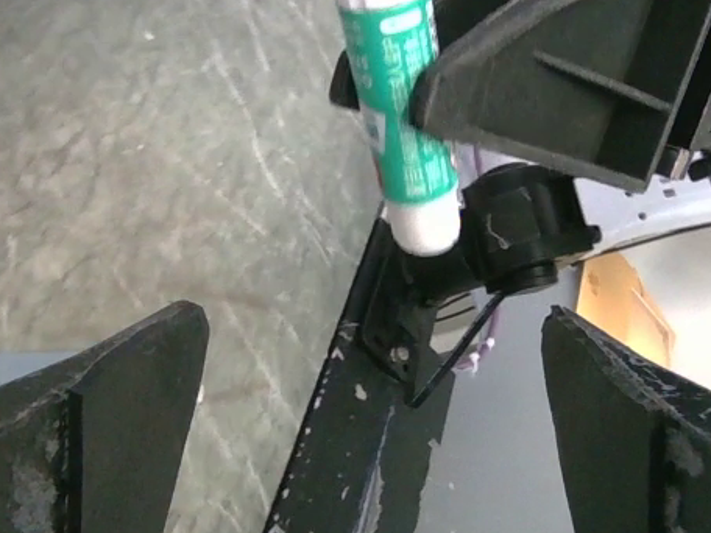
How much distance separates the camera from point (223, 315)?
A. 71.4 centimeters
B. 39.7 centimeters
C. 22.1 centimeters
B.
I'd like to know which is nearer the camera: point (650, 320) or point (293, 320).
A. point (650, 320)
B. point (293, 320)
B.
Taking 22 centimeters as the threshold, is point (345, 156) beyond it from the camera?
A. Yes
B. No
A.
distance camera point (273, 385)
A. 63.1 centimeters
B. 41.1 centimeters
B.
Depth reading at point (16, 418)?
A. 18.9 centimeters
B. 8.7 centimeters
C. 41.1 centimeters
B.
